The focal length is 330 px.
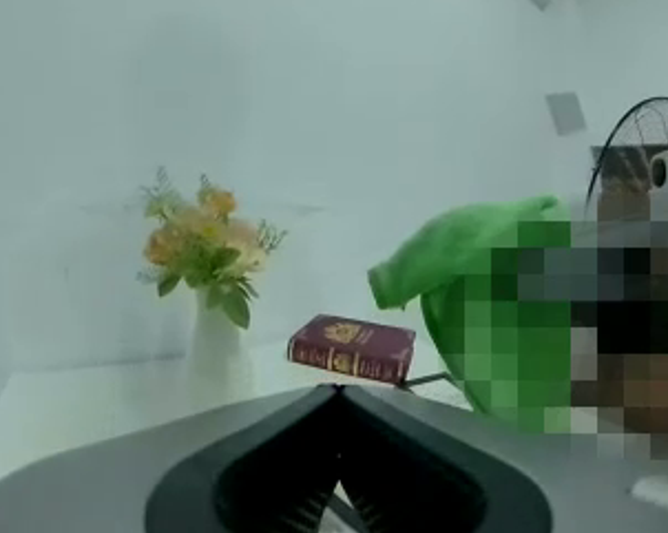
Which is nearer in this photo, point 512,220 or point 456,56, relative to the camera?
point 512,220

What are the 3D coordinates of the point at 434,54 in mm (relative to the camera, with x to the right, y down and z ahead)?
(305, -630, 857)

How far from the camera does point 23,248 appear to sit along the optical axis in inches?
16.80

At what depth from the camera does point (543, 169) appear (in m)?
1.358

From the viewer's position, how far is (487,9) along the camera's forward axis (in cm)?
99.6

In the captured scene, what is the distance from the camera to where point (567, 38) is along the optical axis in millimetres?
1294

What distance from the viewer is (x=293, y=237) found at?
0.699 meters

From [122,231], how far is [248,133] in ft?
0.975

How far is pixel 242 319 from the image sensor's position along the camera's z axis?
13.89 inches

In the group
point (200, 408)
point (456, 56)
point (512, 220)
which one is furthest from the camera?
point (456, 56)

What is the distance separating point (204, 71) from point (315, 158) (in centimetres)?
28.8

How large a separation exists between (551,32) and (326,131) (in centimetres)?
159.1

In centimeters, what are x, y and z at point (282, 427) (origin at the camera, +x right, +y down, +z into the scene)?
(-1.3, 4.2, 8.3)

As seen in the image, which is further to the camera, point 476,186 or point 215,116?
point 476,186

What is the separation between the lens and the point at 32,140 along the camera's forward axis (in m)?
0.403

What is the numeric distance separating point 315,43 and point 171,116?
0.363m

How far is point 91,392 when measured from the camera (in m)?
0.441
